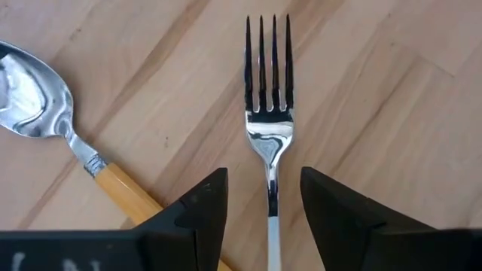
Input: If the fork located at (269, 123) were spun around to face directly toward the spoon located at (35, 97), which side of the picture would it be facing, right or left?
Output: left
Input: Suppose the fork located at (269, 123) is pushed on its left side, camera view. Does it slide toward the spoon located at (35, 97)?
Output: no
